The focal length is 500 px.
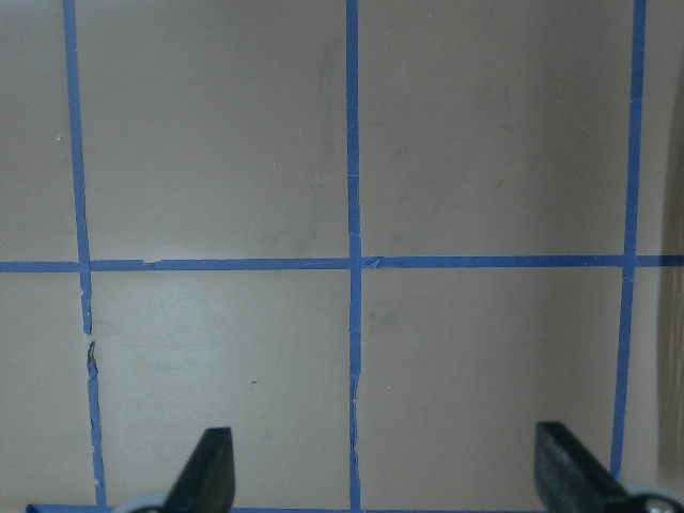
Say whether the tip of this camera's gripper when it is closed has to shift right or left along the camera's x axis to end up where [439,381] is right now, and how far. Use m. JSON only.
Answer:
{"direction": "right", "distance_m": 0.075}

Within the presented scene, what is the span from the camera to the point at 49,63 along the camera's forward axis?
0.429 metres

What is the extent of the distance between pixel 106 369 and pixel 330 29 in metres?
0.365

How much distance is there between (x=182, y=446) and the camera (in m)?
0.469

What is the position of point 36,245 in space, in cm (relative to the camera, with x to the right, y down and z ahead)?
(-27.9, -1.0, 44.9)

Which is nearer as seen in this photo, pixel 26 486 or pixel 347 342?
pixel 347 342

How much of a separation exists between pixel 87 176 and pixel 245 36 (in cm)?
18.6

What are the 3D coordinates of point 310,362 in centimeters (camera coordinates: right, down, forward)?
(-3.1, 9.7, 45.4)

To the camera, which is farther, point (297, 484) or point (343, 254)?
point (297, 484)

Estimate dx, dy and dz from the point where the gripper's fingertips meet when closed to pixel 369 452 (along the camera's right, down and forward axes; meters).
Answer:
(0.012, 0.125, 0.303)

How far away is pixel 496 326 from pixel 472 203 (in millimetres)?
112

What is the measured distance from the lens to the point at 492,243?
17.11 inches

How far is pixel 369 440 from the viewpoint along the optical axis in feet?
1.515

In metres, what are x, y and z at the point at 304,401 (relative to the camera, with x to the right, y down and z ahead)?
(-0.037, 0.134, 0.459)

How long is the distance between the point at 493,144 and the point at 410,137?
7.0 cm

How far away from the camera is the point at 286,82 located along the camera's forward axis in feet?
1.390

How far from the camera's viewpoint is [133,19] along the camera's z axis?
422 millimetres

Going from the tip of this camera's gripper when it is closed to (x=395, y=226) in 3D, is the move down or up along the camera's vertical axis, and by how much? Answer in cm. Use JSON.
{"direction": "up", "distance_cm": 8.4}

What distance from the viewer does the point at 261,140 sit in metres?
0.431

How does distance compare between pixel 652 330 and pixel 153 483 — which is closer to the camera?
pixel 652 330

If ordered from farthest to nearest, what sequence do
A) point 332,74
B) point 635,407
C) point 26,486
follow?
point 26,486 > point 635,407 > point 332,74

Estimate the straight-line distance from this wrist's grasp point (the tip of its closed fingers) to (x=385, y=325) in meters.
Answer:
0.288

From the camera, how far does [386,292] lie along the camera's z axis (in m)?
0.443

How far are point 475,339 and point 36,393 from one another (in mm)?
412

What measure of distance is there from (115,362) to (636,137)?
0.502m

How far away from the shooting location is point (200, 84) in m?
0.427

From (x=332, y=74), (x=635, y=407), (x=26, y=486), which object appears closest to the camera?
(x=332, y=74)
